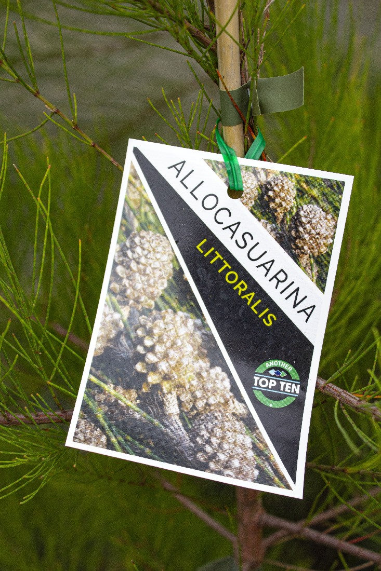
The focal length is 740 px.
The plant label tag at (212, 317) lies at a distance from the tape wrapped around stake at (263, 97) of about 8.7 cm.
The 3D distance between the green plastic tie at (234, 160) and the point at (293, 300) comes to 5.8 cm.
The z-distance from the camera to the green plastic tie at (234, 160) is 27.7 cm.
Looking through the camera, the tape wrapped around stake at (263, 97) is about 28.3 cm away.
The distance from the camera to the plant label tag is 27.9 cm.
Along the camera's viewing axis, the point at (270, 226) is 28.1 cm out.
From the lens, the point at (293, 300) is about 28.1 cm away.
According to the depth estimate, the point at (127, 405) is 27.8 cm from the camera.
